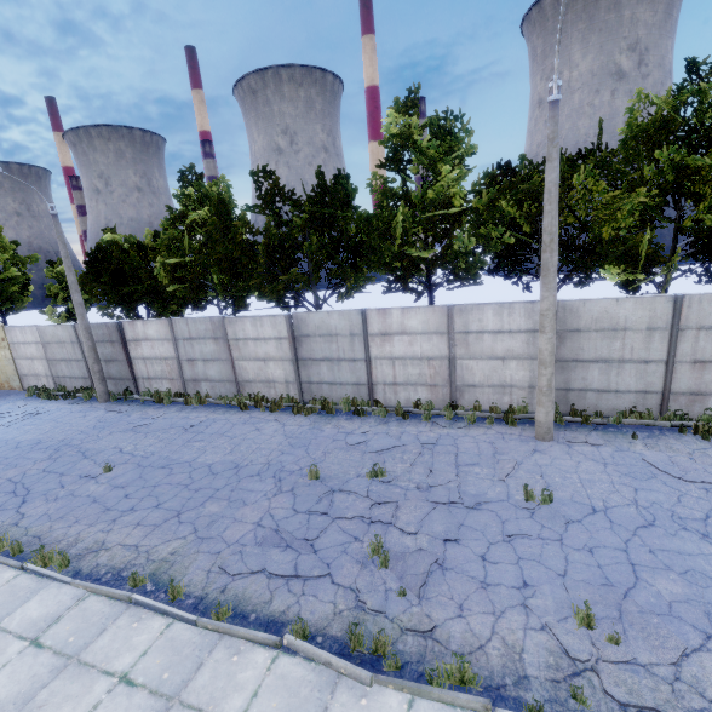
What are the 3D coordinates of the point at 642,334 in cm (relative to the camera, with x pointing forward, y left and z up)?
(1100, -814, 59)

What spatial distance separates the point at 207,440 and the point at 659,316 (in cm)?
1427

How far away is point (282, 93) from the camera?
7957cm

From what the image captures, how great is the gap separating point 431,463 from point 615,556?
4420 mm

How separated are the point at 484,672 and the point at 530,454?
20.4 ft

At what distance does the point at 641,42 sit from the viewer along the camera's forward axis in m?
59.5

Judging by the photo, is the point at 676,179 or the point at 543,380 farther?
the point at 676,179

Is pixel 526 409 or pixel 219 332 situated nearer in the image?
pixel 526 409

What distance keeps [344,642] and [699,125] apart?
17.2 meters

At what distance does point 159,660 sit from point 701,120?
19.1m

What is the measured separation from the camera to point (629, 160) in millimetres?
13955

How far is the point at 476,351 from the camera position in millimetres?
12851

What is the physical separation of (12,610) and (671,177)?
19.4 m

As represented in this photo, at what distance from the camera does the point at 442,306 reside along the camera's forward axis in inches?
506

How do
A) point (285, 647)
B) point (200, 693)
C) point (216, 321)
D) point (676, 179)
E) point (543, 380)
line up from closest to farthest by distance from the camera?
1. point (200, 693)
2. point (285, 647)
3. point (543, 380)
4. point (676, 179)
5. point (216, 321)

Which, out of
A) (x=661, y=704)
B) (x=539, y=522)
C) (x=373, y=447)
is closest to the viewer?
(x=661, y=704)

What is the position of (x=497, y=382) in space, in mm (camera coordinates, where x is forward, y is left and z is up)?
(12863, -4693, -880)

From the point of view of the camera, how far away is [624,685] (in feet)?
15.5

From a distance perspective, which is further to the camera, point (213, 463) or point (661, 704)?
point (213, 463)

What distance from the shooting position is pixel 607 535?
7226 mm

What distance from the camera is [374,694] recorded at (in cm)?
494

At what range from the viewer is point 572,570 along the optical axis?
6526 millimetres

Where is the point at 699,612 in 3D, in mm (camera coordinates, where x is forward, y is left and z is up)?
(5602, -5032, -3760)
